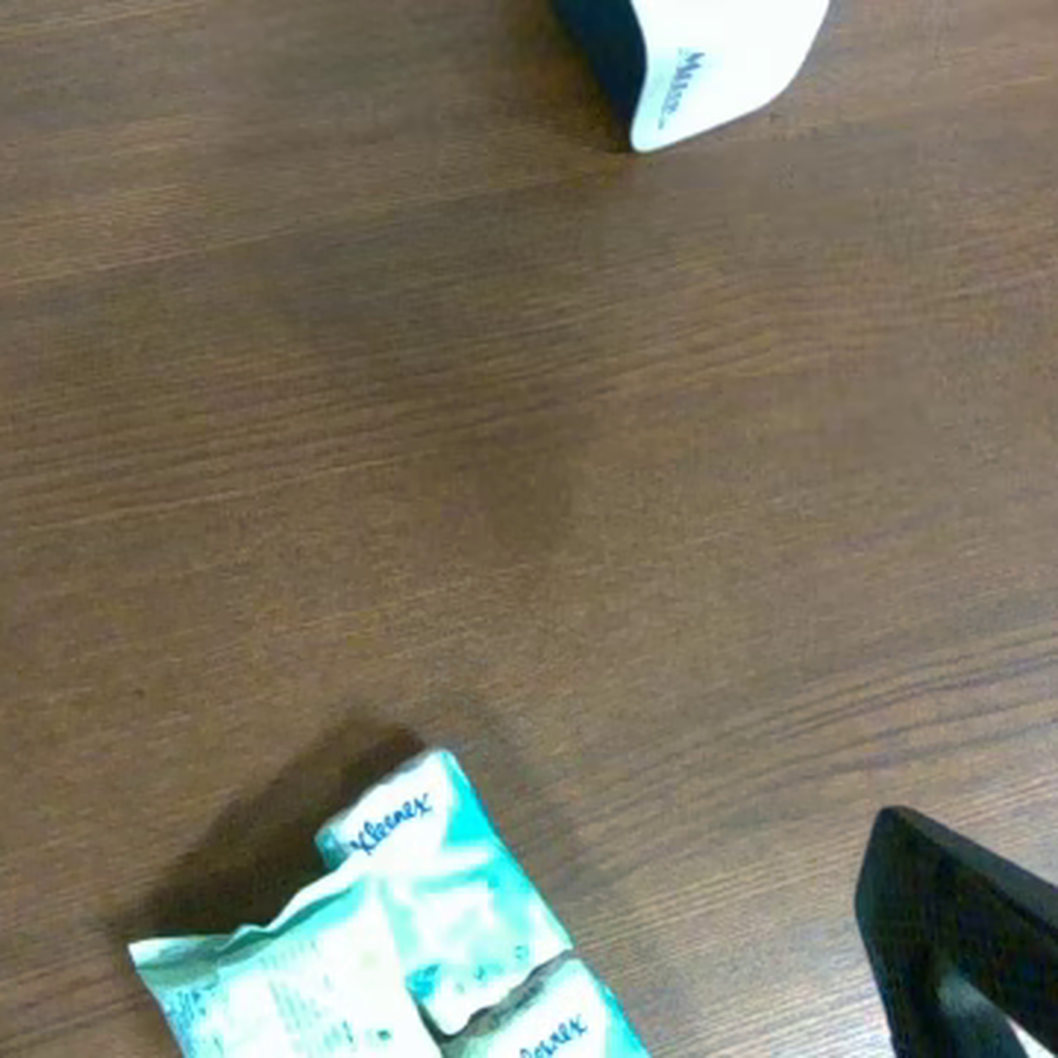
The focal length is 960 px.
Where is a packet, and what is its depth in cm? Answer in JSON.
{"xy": [468, 912], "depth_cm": 30.1}
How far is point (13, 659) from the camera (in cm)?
33.8
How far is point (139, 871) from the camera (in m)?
0.323
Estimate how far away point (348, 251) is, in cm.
39.3
